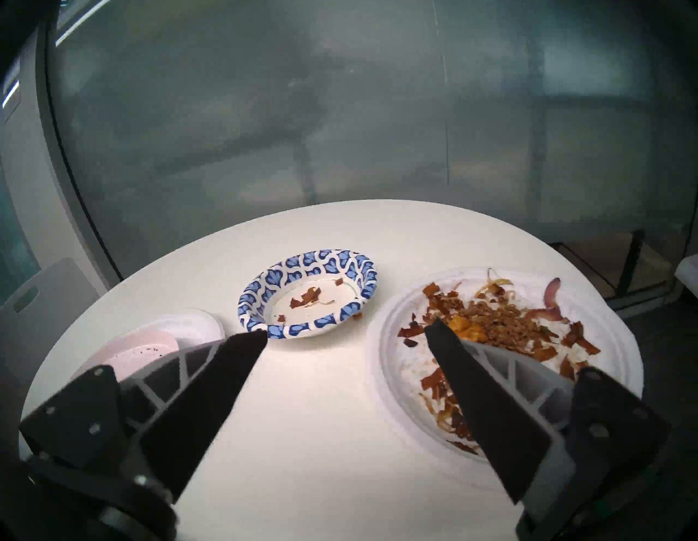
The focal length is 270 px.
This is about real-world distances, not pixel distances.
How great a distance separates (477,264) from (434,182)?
50.6 cm

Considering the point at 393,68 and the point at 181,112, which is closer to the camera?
the point at 393,68

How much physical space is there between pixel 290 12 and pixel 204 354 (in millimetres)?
858

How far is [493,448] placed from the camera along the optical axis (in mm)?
65

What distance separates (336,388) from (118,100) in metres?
1.078

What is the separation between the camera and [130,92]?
2.239 feet

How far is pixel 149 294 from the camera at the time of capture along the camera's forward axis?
1.589 ft

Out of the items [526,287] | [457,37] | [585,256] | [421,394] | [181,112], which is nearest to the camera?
[421,394]

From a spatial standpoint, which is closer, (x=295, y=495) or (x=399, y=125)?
(x=295, y=495)

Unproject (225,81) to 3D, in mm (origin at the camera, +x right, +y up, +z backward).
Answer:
(-339, 518, -680)

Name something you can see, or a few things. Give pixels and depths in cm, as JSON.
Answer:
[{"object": "white plate", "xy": [392, 362], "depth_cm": 25.5}]

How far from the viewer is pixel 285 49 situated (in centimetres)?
63.8

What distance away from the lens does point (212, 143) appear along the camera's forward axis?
30.38 inches

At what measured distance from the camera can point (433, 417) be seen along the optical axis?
203mm

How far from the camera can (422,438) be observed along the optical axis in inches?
6.85

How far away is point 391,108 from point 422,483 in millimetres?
802

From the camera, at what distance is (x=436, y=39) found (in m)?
0.606

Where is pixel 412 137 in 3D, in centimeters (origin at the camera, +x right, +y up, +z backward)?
(19.4, 36.7, -74.2)
